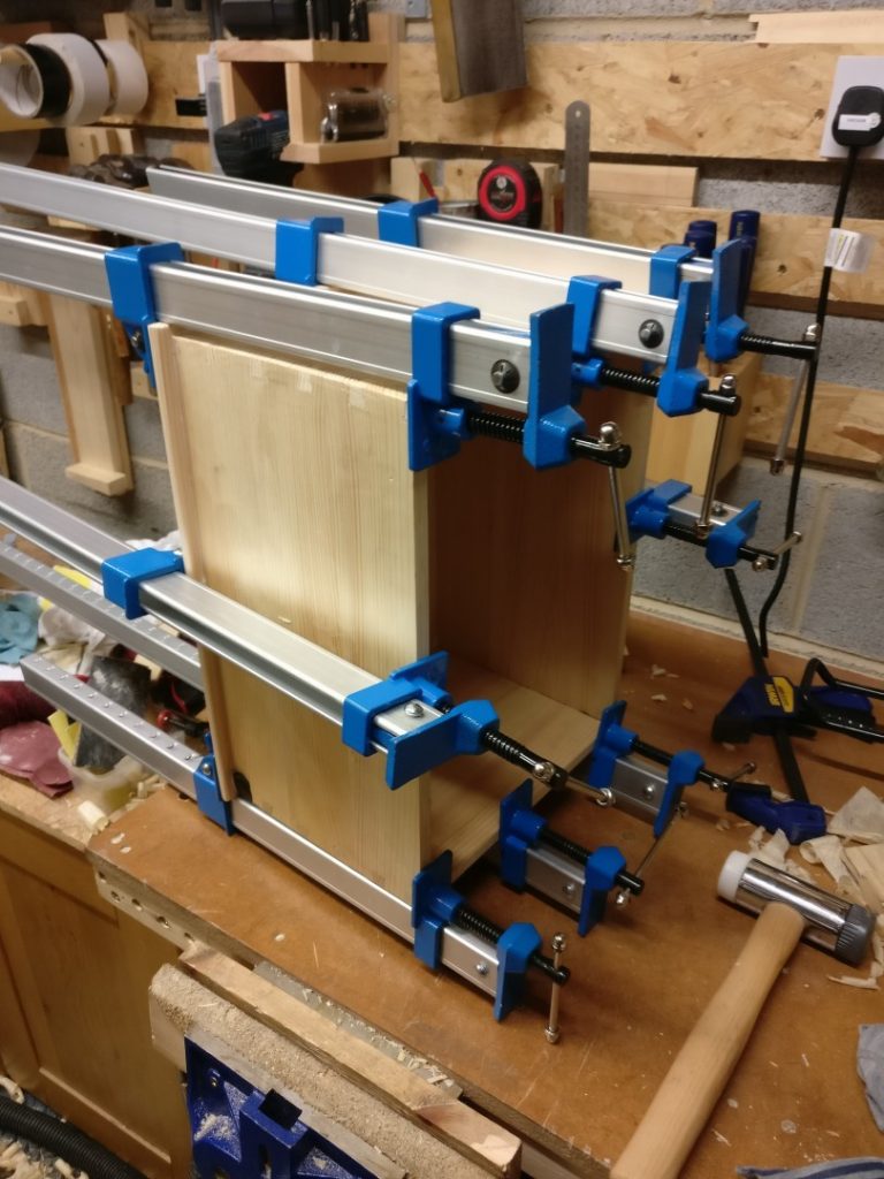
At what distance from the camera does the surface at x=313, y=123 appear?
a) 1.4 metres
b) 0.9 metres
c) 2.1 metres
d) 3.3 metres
a) 1.4 metres
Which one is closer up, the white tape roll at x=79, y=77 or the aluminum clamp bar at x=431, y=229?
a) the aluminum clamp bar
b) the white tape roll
a) the aluminum clamp bar
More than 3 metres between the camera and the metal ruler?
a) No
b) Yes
a) No
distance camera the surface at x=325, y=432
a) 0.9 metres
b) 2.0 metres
a) 0.9 metres
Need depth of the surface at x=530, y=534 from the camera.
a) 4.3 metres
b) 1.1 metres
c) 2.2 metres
b) 1.1 metres
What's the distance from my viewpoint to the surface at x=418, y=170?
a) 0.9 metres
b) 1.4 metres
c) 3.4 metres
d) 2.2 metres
b) 1.4 metres
